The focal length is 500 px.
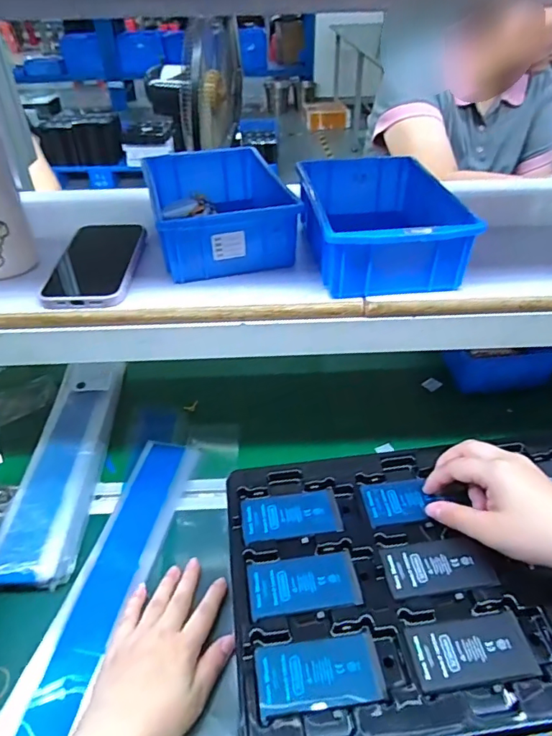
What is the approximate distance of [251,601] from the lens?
38.0 centimetres

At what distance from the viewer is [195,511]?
55.4cm

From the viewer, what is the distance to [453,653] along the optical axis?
35.1 centimetres

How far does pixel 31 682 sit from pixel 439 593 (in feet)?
1.138

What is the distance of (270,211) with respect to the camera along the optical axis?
45.6 cm

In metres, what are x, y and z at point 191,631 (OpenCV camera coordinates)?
(-0.072, 0.226, 0.430)

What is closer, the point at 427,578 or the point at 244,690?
the point at 244,690

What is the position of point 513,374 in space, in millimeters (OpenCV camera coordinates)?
(309, 9, 654)

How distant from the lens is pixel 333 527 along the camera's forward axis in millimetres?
428

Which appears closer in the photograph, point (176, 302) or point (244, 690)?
point (244, 690)

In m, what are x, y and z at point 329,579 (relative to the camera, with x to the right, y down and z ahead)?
(0.042, 0.166, 0.393)

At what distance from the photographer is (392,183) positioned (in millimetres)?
568

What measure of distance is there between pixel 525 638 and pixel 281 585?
0.588ft

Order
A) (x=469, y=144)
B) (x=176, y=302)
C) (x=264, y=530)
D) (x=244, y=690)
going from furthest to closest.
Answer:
(x=469, y=144) → (x=176, y=302) → (x=264, y=530) → (x=244, y=690)

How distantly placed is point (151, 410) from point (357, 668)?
41.8cm

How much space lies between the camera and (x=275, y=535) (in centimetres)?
41.7

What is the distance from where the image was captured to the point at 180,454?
61.1cm

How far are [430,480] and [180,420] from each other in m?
0.341

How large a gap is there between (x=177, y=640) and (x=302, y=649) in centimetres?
12.2

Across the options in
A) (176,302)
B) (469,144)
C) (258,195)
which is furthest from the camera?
(469,144)

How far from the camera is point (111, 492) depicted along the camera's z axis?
56.6cm

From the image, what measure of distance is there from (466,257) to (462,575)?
0.851 feet
